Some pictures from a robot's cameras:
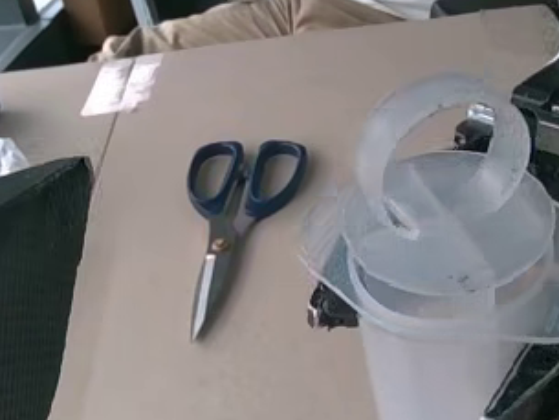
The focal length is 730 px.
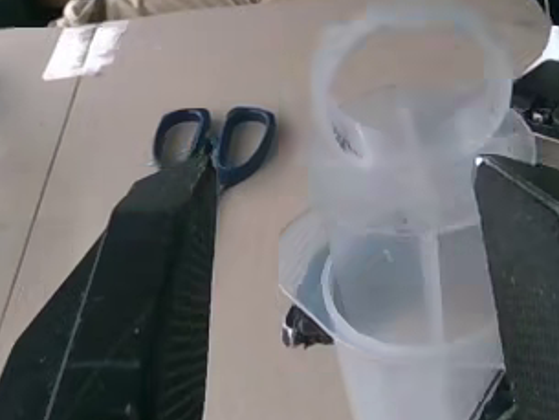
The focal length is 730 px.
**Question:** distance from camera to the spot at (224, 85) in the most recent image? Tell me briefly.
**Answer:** It's roughly 52.5 centimetres from the lens.

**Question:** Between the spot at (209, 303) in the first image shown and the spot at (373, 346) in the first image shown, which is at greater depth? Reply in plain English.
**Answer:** Looks like the spot at (209, 303) in the first image shown.

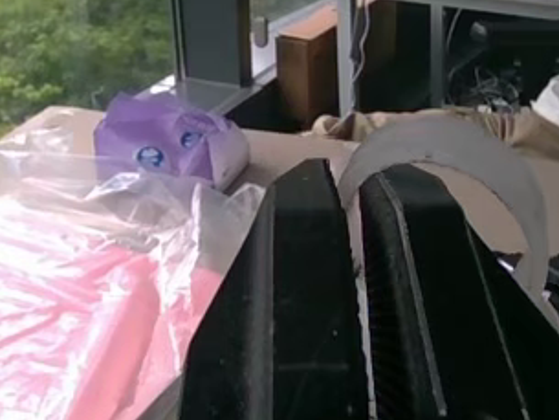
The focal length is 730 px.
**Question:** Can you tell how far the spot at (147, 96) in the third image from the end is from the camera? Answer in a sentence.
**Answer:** The camera is 58.9 centimetres from the spot at (147, 96) in the third image from the end.

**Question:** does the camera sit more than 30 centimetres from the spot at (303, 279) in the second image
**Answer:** Nope.

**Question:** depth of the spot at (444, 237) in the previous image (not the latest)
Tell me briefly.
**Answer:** Its depth is about 12.7 centimetres.

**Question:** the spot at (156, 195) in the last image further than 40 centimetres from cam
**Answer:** Yep.

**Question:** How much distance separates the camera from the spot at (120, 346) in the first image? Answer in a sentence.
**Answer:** The spot at (120, 346) in the first image sits about 38.1 centimetres away.

